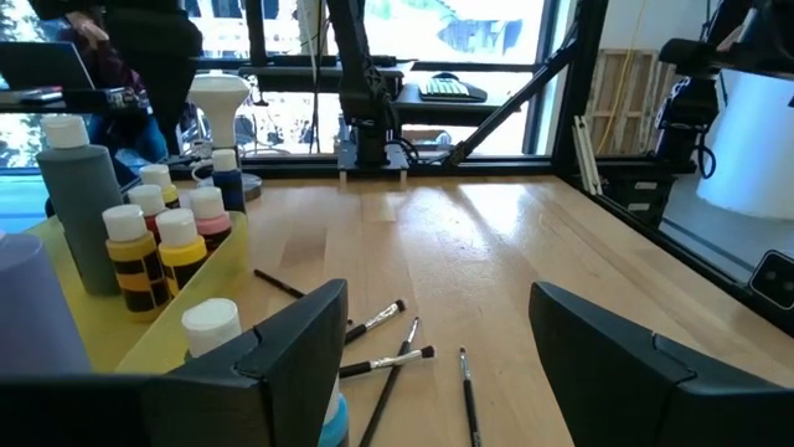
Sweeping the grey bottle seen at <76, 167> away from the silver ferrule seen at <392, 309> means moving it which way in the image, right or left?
left
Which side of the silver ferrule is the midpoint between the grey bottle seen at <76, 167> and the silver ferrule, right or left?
left
